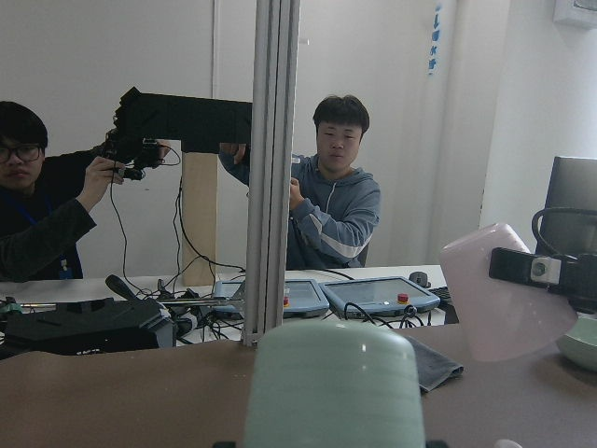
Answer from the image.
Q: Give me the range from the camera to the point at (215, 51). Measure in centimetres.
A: 238.6 cm or so.
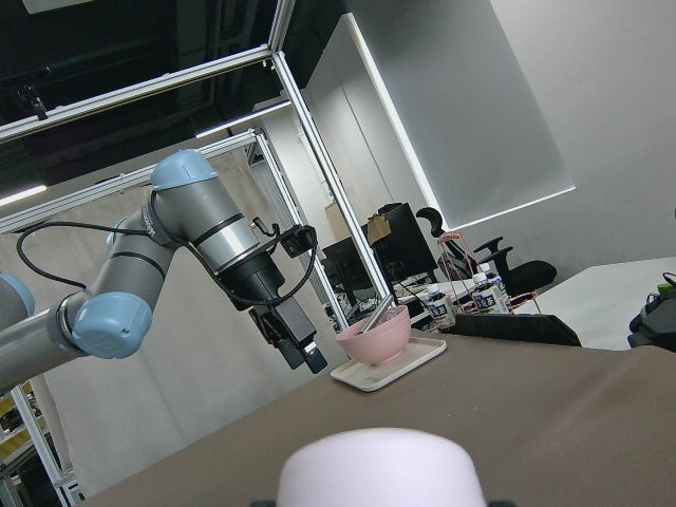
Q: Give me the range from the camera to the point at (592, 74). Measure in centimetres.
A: 267.1 cm or so.
